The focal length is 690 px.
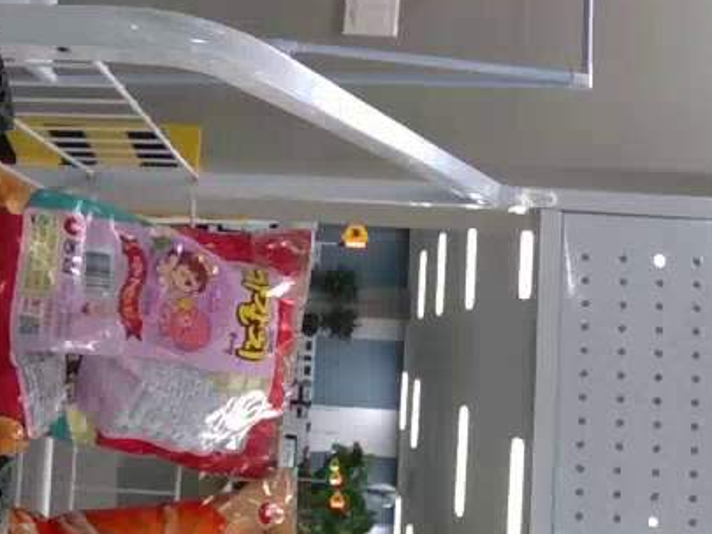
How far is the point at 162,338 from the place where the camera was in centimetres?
44.1

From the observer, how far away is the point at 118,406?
43.3cm

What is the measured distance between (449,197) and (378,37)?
3.745ft

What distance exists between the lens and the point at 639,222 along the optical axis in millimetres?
511

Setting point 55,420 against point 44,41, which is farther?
point 55,420

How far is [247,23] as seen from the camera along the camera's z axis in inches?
60.72

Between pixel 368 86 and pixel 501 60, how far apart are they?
0.291 m

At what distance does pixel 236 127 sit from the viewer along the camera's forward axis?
1547mm

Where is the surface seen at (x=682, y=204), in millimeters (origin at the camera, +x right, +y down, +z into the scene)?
(230, -44, 515)

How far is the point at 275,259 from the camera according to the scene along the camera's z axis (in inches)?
18.66

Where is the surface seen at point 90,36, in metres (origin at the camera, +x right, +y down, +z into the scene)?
(-0.088, -0.076, 0.222)

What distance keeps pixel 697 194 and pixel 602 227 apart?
1292 millimetres

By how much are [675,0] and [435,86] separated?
0.541 metres

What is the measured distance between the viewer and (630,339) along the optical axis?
50.2 cm

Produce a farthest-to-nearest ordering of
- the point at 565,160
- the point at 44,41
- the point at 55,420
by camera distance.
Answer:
1. the point at 565,160
2. the point at 55,420
3. the point at 44,41

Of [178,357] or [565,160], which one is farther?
[565,160]

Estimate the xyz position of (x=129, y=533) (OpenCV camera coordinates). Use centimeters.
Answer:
(-14.6, 17.2, 42.7)

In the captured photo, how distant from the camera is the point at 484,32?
154.2 cm

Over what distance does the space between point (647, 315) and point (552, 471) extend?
0.129 m

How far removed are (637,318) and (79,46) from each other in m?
0.417

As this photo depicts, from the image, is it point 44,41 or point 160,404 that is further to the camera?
point 160,404

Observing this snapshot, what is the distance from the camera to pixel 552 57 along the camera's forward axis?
60.52 inches

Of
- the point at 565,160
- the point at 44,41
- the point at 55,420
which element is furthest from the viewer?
the point at 565,160
